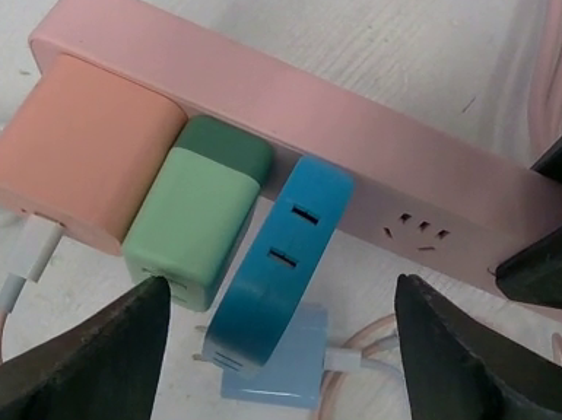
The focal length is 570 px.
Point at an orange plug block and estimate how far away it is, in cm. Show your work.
Position in the image: (88, 148)
Endpoints: (45, 216), (116, 77)
Size in the image = √((116 - 45)² + (216 - 77)²) = 156 px
True size ≈ 4.1 cm
Depth = focal length × true size / size in the image = 570 × 4.1 / 156 = 15.0 cm
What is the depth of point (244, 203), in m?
0.151
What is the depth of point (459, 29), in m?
0.271
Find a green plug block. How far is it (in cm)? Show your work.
Position in the image: (197, 215)
Endpoints: (165, 277), (234, 129)
Size in the image = √((234 - 165)² + (277 - 129)²) = 163 px
True size ≈ 4.4 cm
Depth = focal length × true size / size in the image = 570 × 4.4 / 163 = 15.4 cm
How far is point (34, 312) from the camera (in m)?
0.262
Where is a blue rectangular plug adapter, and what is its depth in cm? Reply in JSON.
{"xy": [278, 258], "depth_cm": 13.6}
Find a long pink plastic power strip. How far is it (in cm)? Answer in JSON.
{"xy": [321, 129], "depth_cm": 16.0}
